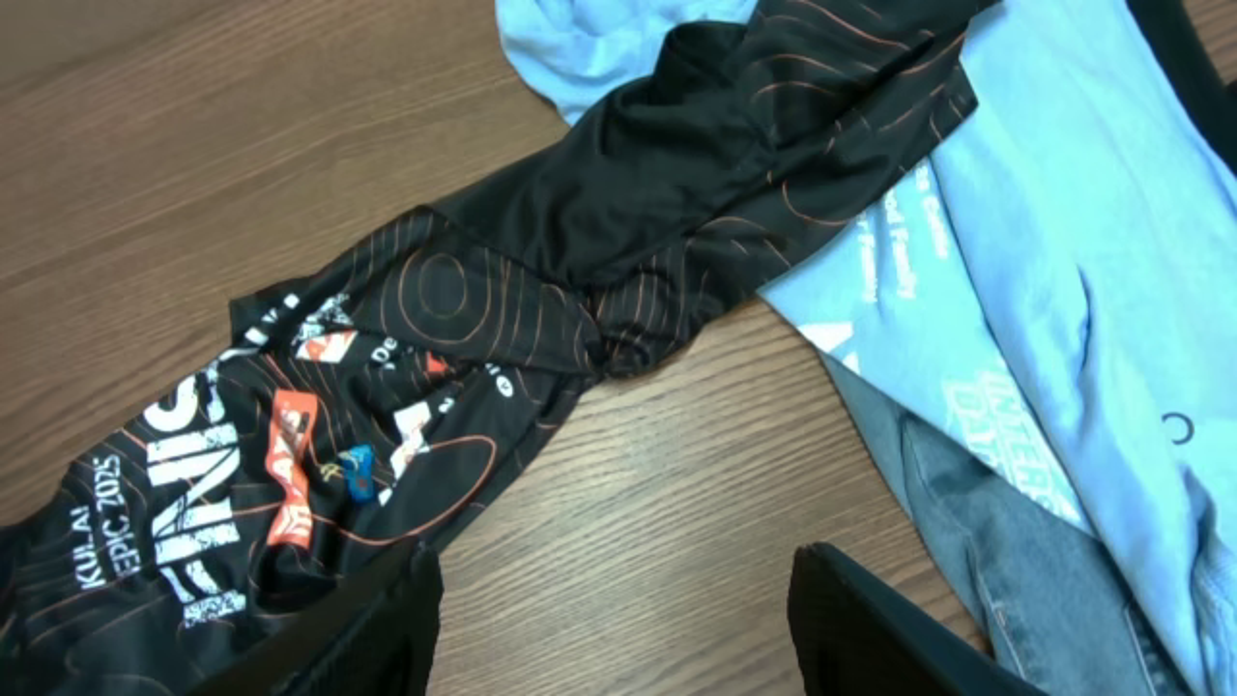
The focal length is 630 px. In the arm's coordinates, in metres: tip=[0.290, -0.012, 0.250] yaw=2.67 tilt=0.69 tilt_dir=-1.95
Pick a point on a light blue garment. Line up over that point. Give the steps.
Light blue garment: at (1089, 186)
Going straight down, the gripper lands at: (650, 527)
Gap right in the picture ≈ 0.230 m
Gap up in the picture ≈ 0.172 m
Picture right, in the arm's axes = (cos(yaw), sin(yaw)) = (cos(2.67), sin(2.67)) = (-0.891, 0.454)
Picture up, in the arm's axes = (-sin(yaw), cos(yaw)) = (-0.454, -0.891)
Move = gap right * picture right + gap up * picture up = 0.230 * (-0.891, 0.454) + 0.172 * (-0.454, -0.891) = (-0.283, -0.049) m
Goal = tip + move = (0.290, -0.012) + (-0.283, -0.049) = (0.007, -0.061) m
Length of the move = sqrt((-0.283)^2 + (-0.049)^2) = 0.287 m
Lined up before the move (within 0.02 m)? 0.287 >= 0.02, so no
